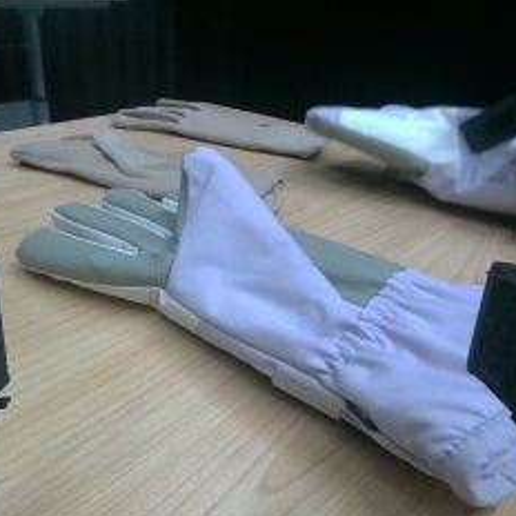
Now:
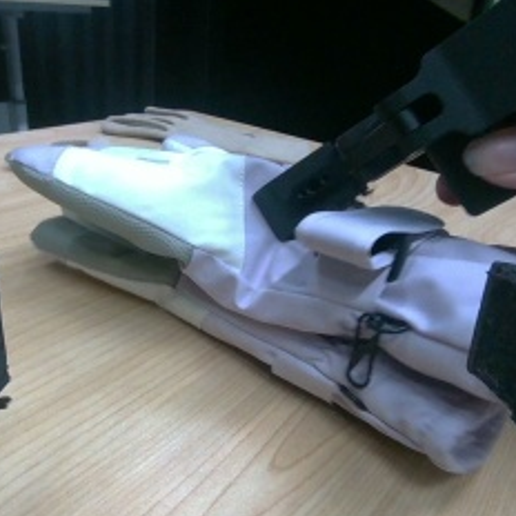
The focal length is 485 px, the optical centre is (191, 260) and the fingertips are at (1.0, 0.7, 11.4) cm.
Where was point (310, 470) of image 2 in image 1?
[304, 491]
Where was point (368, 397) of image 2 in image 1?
[377, 416]
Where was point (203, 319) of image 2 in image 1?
[198, 323]
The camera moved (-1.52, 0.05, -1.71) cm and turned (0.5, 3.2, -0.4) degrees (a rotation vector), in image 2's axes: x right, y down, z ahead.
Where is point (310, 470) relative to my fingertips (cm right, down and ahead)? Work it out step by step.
Same point in image 1: (304, 491)
Lens distortion: small
Without the rotation = (304, 491) rotated by (-0.5, -3.2, 0.4) degrees = (275, 494)
Disparity in x = 275 − 310 = -35 px
Pixels from centre = 275 − 191 = 84 px
Depth = (focal length × move right − pixels from centre × move ahead) ÷ disparity = (485 × (-1.52) − 84 × (-1.71)) ÷ (-35) = (-737.2 − (-143.64)) ÷ (-35) = -593.56 ÷ (-35) = 17.0 cm
Right of the camera = (x − centre x) × depth ÷ focal length = (310 − 191) × 17.0 ÷ 485 = 4.2 cm
Down from the camera = (y − centre y) × depth ÷ focal length = (470 − 260) × 17.0 ÷ 485 = 7.4 cm
Offset = (right, down, depth) − fingertips = (4.2, 7.4, 17.0) − (1.0, 0.7, 11.4) = (3.2, 6.7, 5.6) cm
Would closing now pinch that exact spot? no
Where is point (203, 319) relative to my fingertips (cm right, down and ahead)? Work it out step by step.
Same point in image 1: (198, 323)
Lens distortion: small
Without the rotation = (198, 323) rotated by (-0.5, -3.2, 0.4) degrees = (170, 327)
Disparity in x = 170 − 203 = -33 px
Pixels from centre = 170 − 191 = -21 px
Depth = (focal length × move right − pixels from centre × move ahead) ÷ disparity = (485 × (-1.52) − (-21) × (-1.71)) ÷ (-33) = (-737.2 − 35.91) ÷ (-33) = -773.11 ÷ (-33) = 23.4 cm
Right of the camera = (x − centre x) × depth ÷ focal length = (203 − 191) × 23.4 ÷ 485 = 0.6 cm
Down from the camera = (y − centre y) × depth ÷ focal length = (319 − 260) × 23.4 ÷ 485 = 2.8 cm
Offset = (right, down, depth) − fingertips = (0.6, 2.8, 23.4) − (1.0, 0.7, 11.4) = (-0.4, 2.1, 12.0) cm
Would closing now pinch that exact spot? no
